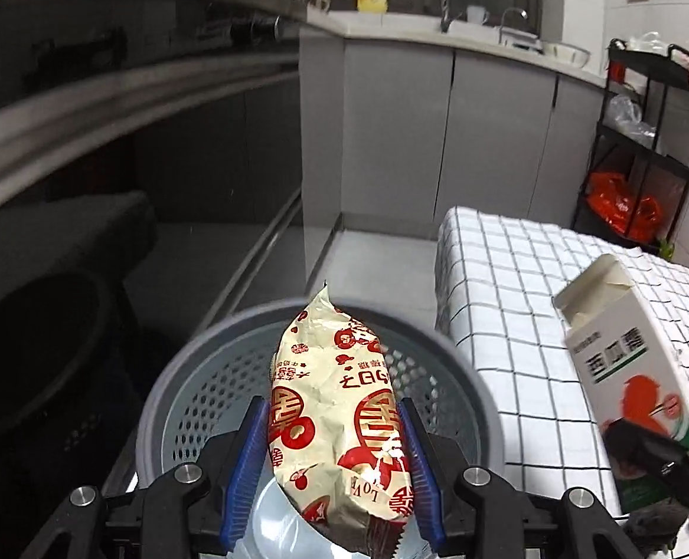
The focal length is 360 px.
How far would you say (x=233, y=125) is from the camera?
16.96 inches

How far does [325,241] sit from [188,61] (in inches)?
34.46

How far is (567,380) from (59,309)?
44.3cm

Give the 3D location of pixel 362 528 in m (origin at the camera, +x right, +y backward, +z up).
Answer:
(0.005, -0.081, -0.067)

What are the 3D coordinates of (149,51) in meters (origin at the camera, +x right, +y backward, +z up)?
(-0.166, -0.237, 0.206)

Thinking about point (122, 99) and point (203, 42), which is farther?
point (203, 42)

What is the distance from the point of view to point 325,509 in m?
0.085

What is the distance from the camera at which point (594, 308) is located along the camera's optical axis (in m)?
0.150

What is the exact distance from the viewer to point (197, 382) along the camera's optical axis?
286 mm

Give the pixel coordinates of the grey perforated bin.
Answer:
[191,392]

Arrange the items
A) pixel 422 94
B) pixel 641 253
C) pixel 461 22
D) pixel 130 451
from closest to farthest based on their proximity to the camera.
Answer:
pixel 130 451 → pixel 641 253 → pixel 422 94 → pixel 461 22

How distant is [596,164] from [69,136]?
1401 millimetres

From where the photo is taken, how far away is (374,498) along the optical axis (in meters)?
0.082

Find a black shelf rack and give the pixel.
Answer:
(639, 155)

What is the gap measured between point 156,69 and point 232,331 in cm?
25.3

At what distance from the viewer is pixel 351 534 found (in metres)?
0.083

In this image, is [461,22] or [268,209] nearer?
[268,209]

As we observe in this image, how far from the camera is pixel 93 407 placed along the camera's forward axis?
0.243 m

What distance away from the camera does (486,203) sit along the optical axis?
1.225 metres
